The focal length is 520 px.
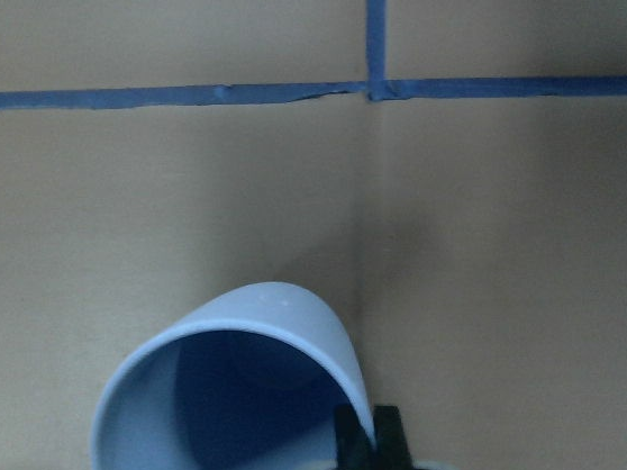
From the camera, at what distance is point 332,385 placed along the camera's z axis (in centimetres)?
24.5

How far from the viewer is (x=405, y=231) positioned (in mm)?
265

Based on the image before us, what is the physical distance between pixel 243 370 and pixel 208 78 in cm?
14.8

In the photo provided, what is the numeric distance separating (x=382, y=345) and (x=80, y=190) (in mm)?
174

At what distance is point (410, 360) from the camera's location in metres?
0.27

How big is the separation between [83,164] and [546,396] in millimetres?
266

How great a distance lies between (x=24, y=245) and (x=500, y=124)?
251 millimetres

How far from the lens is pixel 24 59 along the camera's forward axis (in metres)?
0.27

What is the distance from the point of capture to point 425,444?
10.52 inches

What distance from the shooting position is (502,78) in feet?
0.86

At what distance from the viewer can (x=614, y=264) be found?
0.26m

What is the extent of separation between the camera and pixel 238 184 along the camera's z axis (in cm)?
26.8

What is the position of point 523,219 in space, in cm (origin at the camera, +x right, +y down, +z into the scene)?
(10.7, -0.8, 26.3)

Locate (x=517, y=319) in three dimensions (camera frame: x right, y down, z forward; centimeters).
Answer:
(10.5, 4.4, 26.4)

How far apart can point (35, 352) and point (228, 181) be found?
0.13 meters

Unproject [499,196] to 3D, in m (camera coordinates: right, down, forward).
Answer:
(0.095, -0.020, 0.263)

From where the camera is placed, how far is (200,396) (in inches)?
8.64

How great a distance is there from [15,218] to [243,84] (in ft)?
0.44
